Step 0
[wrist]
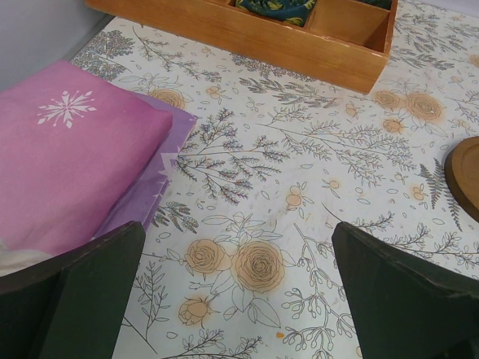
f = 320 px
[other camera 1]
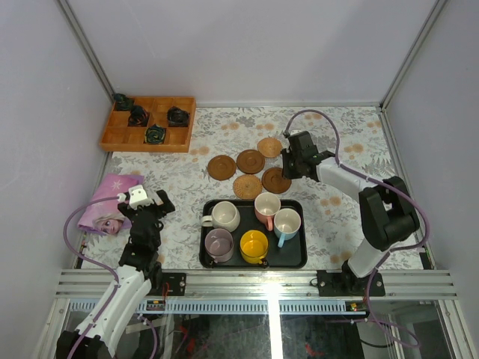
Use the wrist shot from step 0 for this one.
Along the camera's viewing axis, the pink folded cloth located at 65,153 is 8.5 inches out.
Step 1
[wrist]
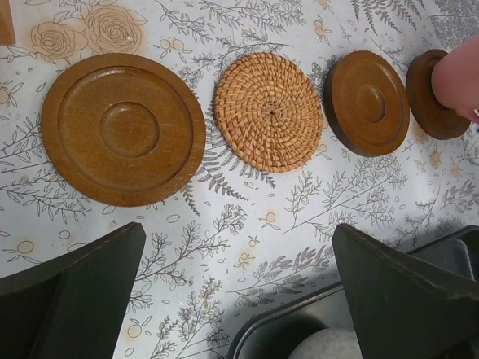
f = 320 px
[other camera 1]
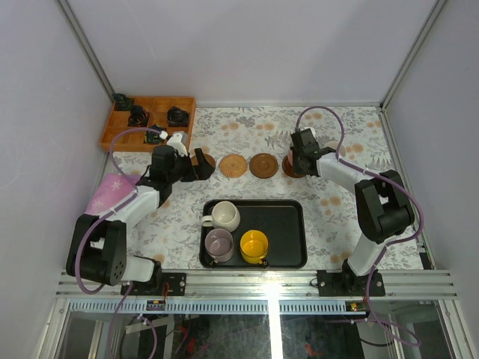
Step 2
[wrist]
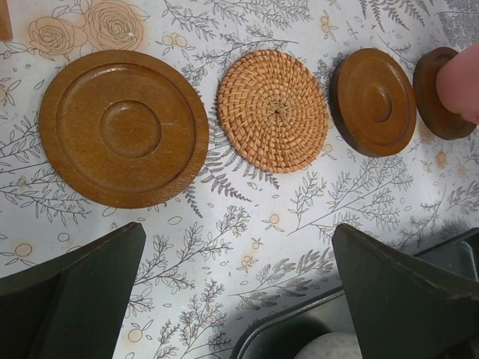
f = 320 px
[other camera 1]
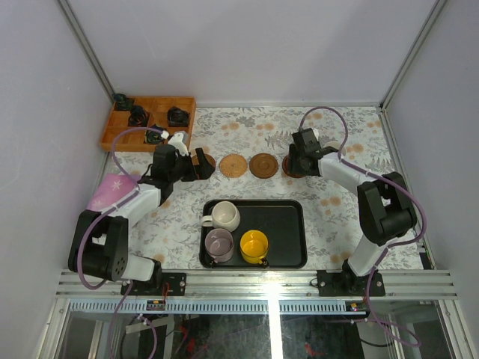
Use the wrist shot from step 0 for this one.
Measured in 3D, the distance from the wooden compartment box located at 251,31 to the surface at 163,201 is 8.0 inches.
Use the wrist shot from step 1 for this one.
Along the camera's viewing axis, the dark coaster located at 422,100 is 14.1 inches out.
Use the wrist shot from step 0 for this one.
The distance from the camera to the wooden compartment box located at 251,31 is 13.2 inches.
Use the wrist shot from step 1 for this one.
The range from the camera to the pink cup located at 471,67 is 12.3 inches.
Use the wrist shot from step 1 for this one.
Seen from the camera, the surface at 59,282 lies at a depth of 3.2 inches.
